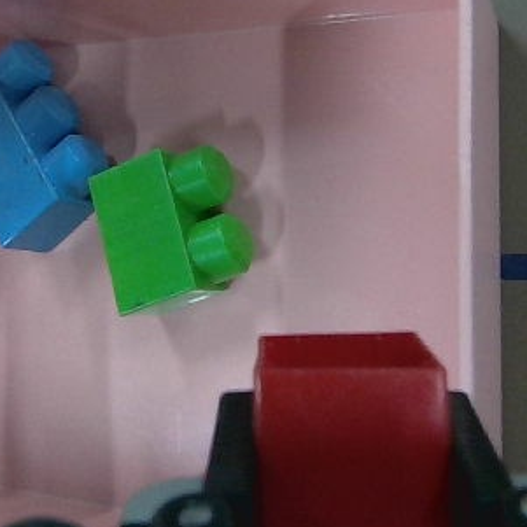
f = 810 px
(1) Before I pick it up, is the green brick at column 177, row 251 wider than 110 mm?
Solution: No.
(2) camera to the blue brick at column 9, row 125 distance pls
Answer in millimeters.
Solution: 386 mm.
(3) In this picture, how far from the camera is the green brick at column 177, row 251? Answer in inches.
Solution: 13.3 in.
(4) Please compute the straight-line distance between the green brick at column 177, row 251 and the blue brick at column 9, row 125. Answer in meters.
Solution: 0.113 m.
